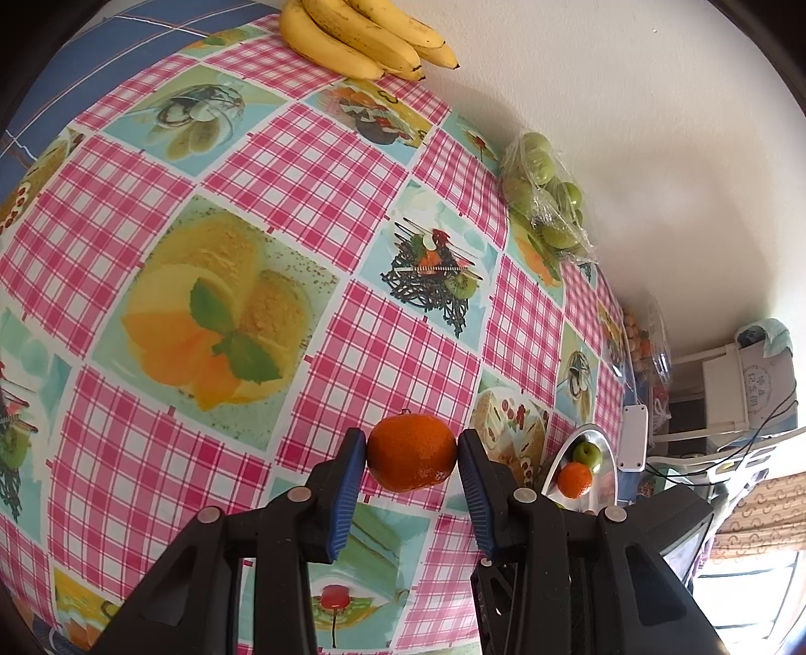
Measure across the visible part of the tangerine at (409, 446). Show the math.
Actual size ≈ 3.0 cm
Edges: (402, 413), (419, 488)
Size in the image = sqrt((419 - 402)^2 + (488 - 413)^2) = 77 px
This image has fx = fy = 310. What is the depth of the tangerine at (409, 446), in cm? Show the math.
Distance = focal length * actual size / size in the image = 310 * 3.0 / 77 = 12.1 cm
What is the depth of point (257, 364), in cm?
15.4
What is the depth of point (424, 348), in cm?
22.0
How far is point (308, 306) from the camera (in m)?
0.18
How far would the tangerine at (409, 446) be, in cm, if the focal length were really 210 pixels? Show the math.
Distance = focal length * actual size / size in the image = 210 * 3.0 / 77 = 8.2 cm
